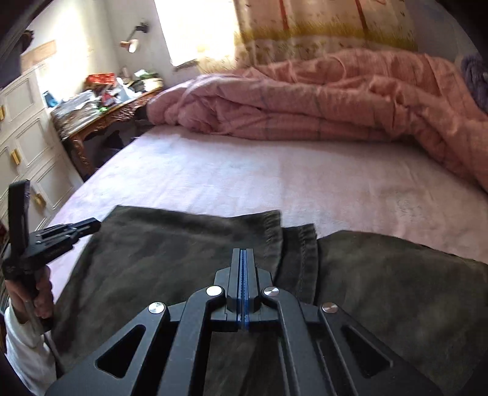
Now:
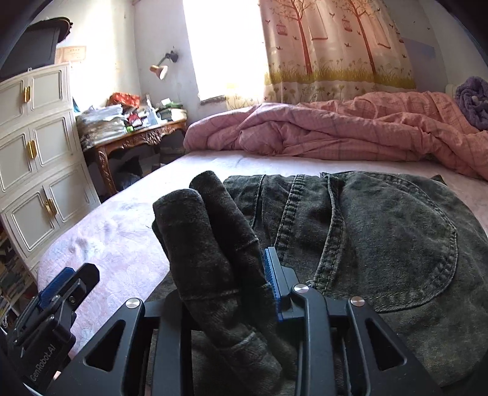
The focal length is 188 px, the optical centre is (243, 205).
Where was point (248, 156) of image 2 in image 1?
[185, 136]
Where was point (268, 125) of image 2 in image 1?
[199, 102]
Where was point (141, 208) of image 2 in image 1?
[86, 206]
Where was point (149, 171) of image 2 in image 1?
[130, 142]
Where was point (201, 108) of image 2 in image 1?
[175, 74]
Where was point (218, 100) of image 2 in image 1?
[191, 65]
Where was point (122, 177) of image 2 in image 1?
[104, 153]
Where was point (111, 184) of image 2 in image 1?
[89, 167]
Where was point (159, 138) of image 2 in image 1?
[132, 112]
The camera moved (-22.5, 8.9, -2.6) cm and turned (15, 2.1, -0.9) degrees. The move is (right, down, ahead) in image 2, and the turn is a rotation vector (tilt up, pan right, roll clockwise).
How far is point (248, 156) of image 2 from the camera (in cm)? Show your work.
Same point in image 1: (185, 136)
Lens distortion: too large to triangulate
Estimated depth ≈ 61.5 cm
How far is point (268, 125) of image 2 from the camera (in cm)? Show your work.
Same point in image 1: (199, 102)
Lens distortion: too large to triangulate
Estimated depth ≈ 56.8 cm
